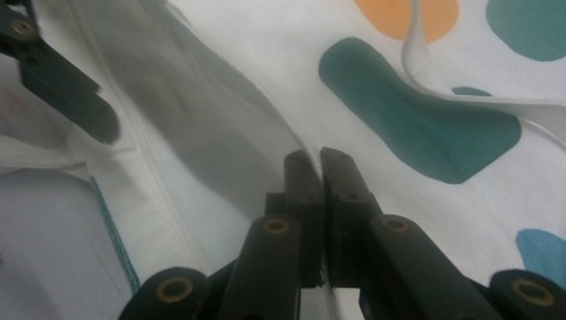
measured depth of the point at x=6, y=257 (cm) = 16.2
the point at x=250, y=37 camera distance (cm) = 21.1
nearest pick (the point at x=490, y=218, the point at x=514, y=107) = point at x=490, y=218
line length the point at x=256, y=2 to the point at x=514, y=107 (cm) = 17.9
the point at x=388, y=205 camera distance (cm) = 16.0
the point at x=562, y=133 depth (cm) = 17.7
